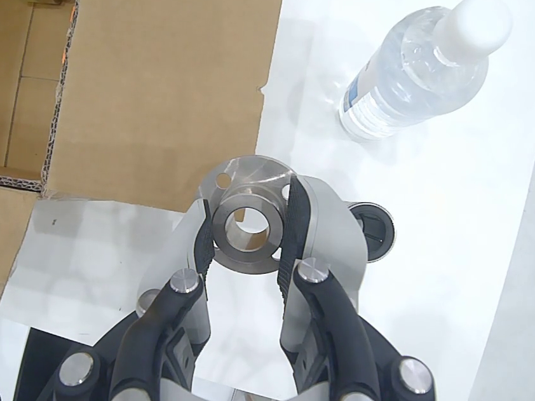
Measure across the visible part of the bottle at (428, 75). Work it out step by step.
True size ≈ 6.4 cm
Edges: (406, 17), (443, 114)
Size in the image = √((443 - 406)² + (114 - 17)²) = 104 px
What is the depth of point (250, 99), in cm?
19.0
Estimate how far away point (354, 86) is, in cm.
26.7
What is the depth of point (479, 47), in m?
0.145
